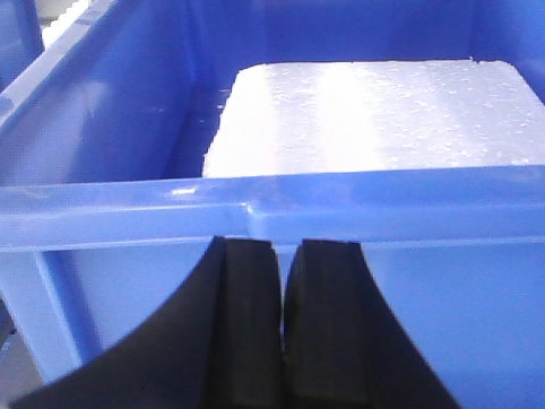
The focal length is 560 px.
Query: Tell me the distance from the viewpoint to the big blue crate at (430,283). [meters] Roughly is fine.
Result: 0.20 meters
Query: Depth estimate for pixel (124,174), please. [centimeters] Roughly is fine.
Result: 37 centimeters
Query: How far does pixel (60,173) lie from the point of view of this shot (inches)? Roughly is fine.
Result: 11 inches
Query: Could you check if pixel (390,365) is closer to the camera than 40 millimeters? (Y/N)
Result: N
